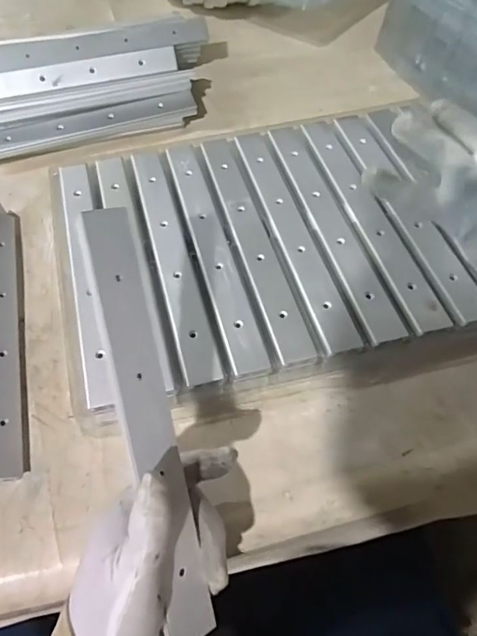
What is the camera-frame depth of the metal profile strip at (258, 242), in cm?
43.6
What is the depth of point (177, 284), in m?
0.42
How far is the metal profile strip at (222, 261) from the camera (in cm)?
43.3
